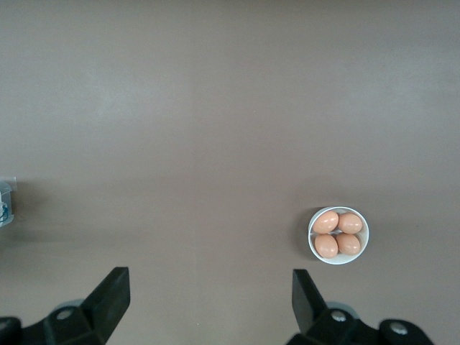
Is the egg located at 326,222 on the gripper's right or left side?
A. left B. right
B
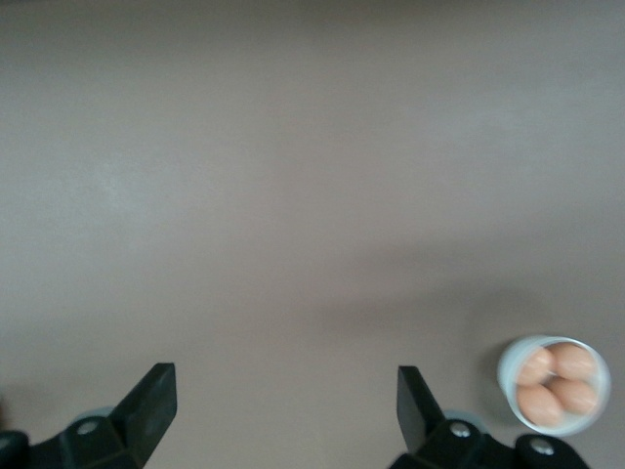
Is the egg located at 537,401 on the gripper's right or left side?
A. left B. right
B
